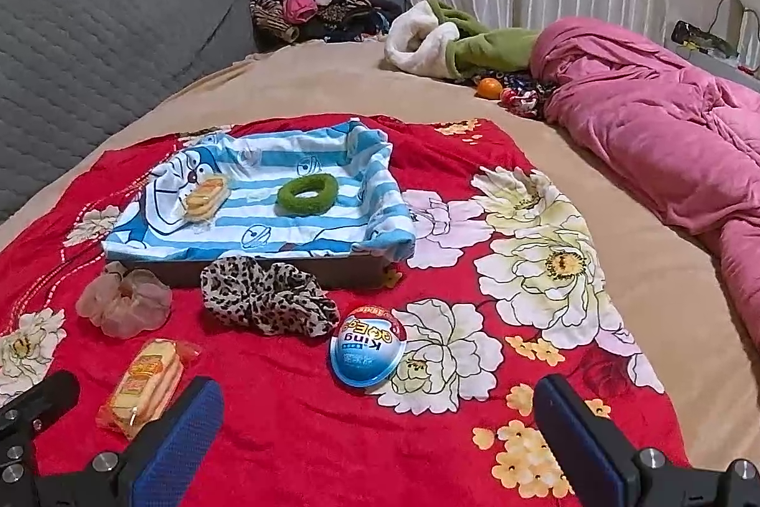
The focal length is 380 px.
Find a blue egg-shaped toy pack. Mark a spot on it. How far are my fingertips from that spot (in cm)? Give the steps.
Where the fingertips would meet: at (384, 374), depth ≈ 12.9 cm
Blue egg-shaped toy pack: at (367, 345), depth ≈ 25.8 cm
Forward = object depth − fingertip depth = 25.8 − 12.9 = 12.9 cm
Right of the fingertips ≈ -1.1 cm
Down from the fingertips ≈ 1.6 cm
Straight-line distance = √(forward² + right² + down²) = √(12.9² + (-1.1)² + 1.6²) = 13.0 cm
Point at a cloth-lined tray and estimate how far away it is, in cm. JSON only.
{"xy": [348, 269], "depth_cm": 34.2}
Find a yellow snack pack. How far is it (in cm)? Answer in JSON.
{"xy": [144, 387], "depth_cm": 22.5}
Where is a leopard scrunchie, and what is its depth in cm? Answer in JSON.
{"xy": [266, 298], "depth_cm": 29.2}
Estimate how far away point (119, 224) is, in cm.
36.7
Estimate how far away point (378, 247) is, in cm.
31.7
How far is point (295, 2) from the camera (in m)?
1.47
